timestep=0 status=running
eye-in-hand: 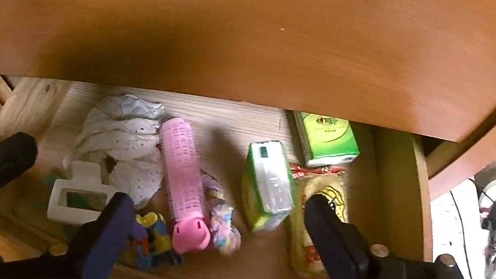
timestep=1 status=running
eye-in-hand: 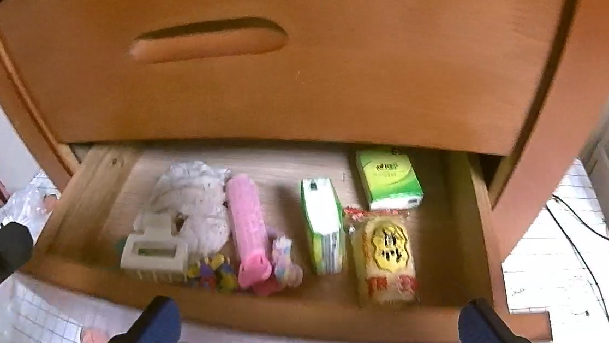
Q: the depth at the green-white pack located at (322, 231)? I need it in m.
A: From the lens, the green-white pack located at (322, 231) is about 0.209 m away.
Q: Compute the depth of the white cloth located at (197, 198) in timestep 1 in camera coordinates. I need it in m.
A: Measured from the camera, the white cloth located at (197, 198) in timestep 1 is 0.263 m away.
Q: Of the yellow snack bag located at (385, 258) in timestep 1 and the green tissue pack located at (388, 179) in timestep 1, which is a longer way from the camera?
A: Comparing the green tissue pack located at (388, 179) in timestep 1 and the yellow snack bag located at (385, 258) in timestep 1, the more distant object is the green tissue pack.
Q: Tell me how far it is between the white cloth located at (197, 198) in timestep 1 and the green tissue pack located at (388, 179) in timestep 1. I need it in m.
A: The estimated distance from the green tissue pack located at (388, 179) in timestep 1 to the white cloth located at (197, 198) in timestep 1 is 0.162 m.
